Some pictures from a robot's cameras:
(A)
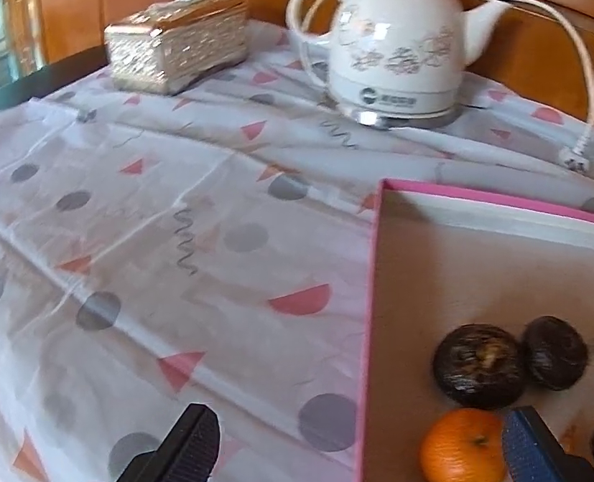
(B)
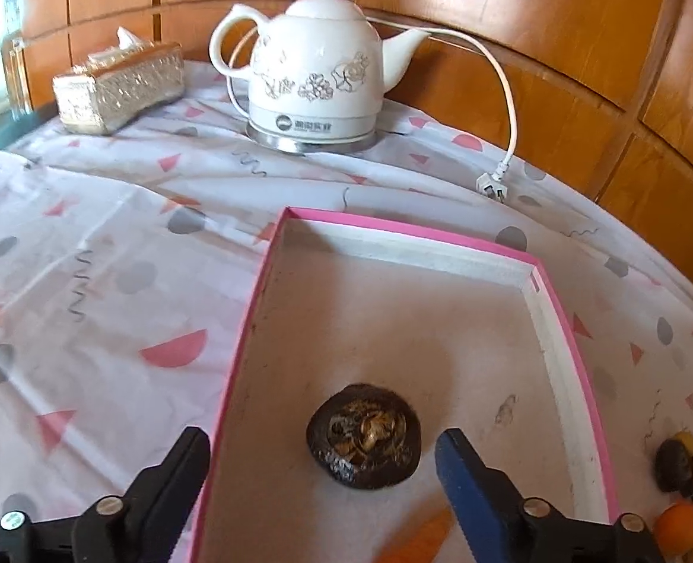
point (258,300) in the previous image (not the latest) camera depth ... 25.2 centimetres.
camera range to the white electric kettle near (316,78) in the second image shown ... 30.8 centimetres.
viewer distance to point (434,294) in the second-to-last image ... 25.2 centimetres.
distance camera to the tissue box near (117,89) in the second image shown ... 35.2 centimetres.
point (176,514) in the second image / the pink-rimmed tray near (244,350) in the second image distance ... 9.1 centimetres.
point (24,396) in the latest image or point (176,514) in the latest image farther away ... Point (24,396) in the latest image.
